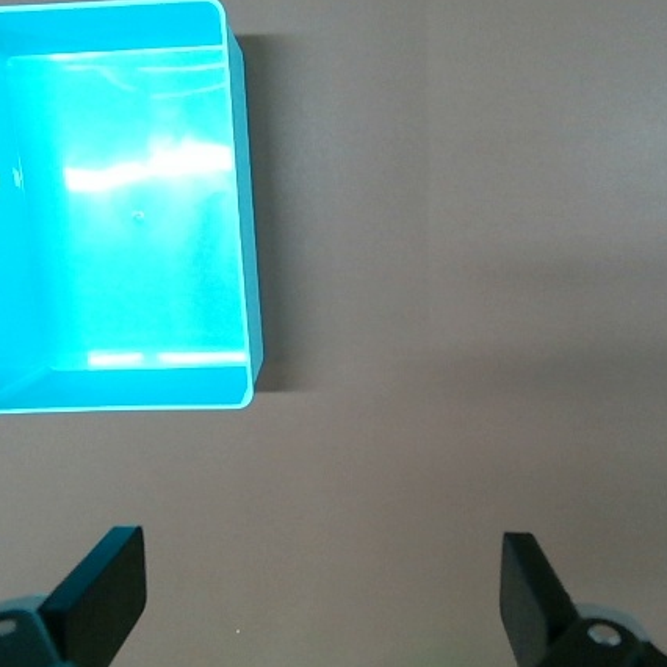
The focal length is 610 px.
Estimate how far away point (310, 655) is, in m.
0.679
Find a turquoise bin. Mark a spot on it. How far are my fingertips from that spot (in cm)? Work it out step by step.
Where the fingertips would meet: pixel (323, 566), depth ≈ 16.4 cm
Turquoise bin: pixel (91, 135), depth ≈ 56.4 cm
Forward = object depth − fingertip depth = 56.4 − 16.4 = 40.0 cm
Right of the fingertips ≈ -24.3 cm
Down from the fingertips ≈ -25.1 cm
Distance = √(forward² + right² + down²) = √(40.0² + (-24.3)² + (-25.1)²) = 53.1 cm
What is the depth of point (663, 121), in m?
0.549
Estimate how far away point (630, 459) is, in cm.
61.9
